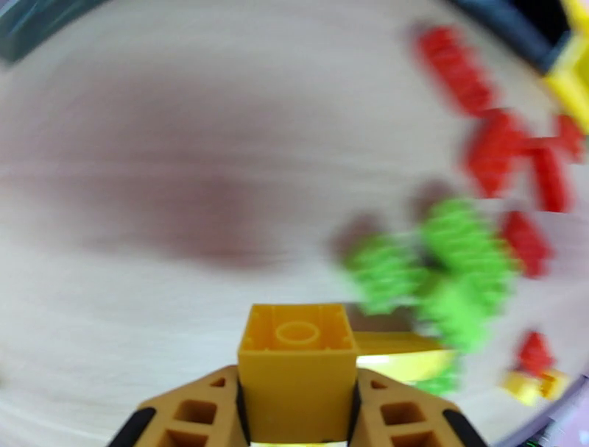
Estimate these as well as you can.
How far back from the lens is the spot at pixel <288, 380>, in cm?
7.5 centimetres.

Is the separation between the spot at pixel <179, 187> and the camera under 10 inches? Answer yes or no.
Yes.

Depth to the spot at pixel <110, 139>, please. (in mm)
131 millimetres.

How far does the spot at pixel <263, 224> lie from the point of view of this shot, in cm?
15.5 centimetres.

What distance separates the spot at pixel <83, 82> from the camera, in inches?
4.8 inches.

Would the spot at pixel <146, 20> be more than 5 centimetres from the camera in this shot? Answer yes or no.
Yes.

